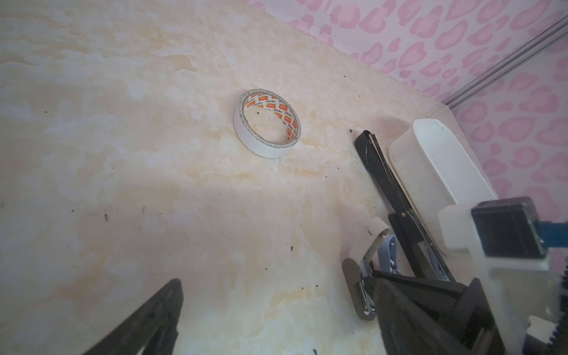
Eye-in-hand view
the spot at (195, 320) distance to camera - 6.5 inches.
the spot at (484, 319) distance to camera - 5.7 inches.
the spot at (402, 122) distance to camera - 19.3 inches.
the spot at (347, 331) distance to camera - 8.5 inches.
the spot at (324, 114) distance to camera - 14.3 inches.
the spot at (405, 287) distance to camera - 7.5 inches.
